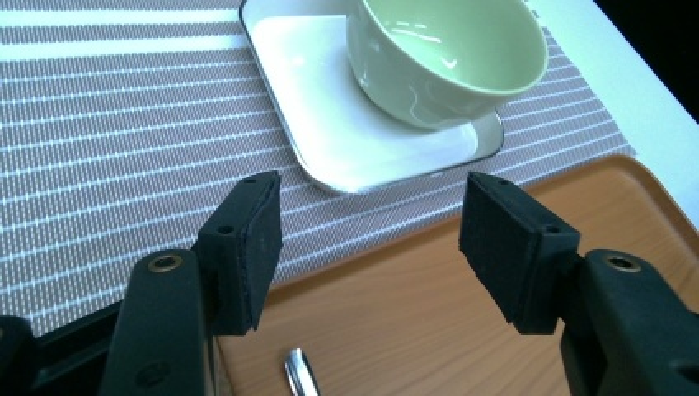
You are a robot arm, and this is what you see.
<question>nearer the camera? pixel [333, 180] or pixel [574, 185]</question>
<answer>pixel [333, 180]</answer>
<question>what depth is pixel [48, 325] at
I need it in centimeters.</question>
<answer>13.5</answer>
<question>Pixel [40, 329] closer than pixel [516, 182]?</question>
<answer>yes</answer>
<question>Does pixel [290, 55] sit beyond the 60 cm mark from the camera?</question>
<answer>no</answer>
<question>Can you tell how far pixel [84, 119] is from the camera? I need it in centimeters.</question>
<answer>17.2</answer>
